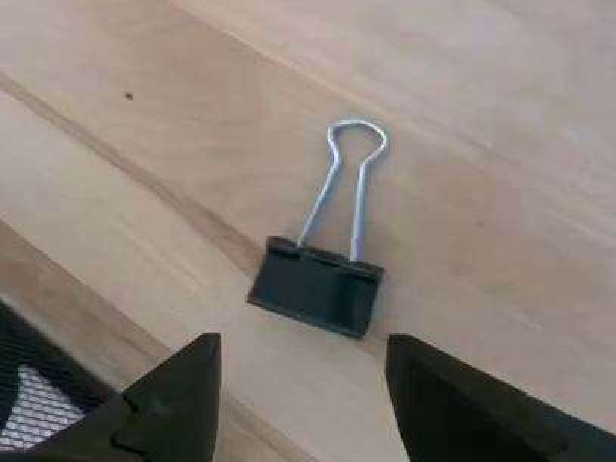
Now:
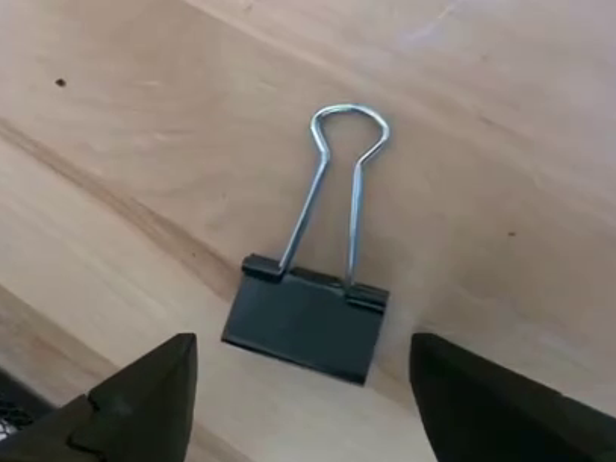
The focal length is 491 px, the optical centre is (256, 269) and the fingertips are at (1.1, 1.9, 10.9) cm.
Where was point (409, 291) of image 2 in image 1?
[399, 268]
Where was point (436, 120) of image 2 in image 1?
[423, 134]
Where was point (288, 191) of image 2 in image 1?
[306, 186]
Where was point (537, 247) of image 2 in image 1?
[501, 236]
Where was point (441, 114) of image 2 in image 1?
[427, 130]
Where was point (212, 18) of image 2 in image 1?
[255, 52]
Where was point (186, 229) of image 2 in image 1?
[221, 216]
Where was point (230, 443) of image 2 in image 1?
[245, 404]
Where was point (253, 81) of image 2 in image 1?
[284, 100]
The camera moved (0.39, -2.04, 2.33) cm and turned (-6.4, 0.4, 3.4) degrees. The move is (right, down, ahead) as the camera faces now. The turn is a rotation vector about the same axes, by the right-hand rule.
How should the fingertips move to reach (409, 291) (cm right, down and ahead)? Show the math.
In image 1: (399, 268)
Lens distortion: small
With the camera's turn undone = (399, 268) rotated by (6.4, -0.4, -3.4) degrees = (394, 205)
Parallax in y = 205 - 291 = -86 px
Pixels from centre = 205 - 269 = -64 px
Depth = (focal length · move down - pixels from centre · move ahead) / parallax = (491 · (-2.04) - (-64) · 2.33) / (-86) = (-1001.64 - (-149.12)) / (-86) = -852.52 / (-86) = 9.9 cm
Right of the camera = (x - centre x) · depth / focal length = (409 - 256) · 9.9 / 491 = 3.1 cm
Down from the camera = (y - centre y) · depth / focal length = (291 - 269) · 9.9 / 491 = 0.4 cm
Offset = (right, down, depth) - fingertips = (3.1, 0.4, 9.9) - (1.1, 1.9, 10.9) = (2.0, -1.5, -1.0) cm
Would closing now pinch that exact spot? maybe
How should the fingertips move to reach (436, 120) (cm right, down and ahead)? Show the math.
In image 1: (423, 134)
Lens distortion: small
With the camera's turn undone = (423, 134) rotated by (6.4, -0.4, -3.4) degrees = (415, 63)
Parallax in y = 63 - 120 = -57 px
Pixels from centre = 63 - 269 = -206 px
Depth = (focal length · move down - pixels from centre · move ahead) / parallax = (491 · (-2.04) - (-206) · 2.33) / (-57) = (-1001.64 - (-479.98)) / (-57) = -521.66 / (-57) = 9.2 cm
Right of the camera = (x - centre x) · depth / focal length = (436 - 256) · 9.2 / 491 = 3.4 cm
Down from the camera = (y - centre y) · depth / focal length = (120 - 269) · 9.2 / 491 = -2.8 cm
Offset = (right, down, depth) - fingertips = (3.4, -2.8, 9.2) - (1.1, 1.9, 10.9) = (2.3, -4.7, -1.7) cm
Would closing now pinch that exact spot? no
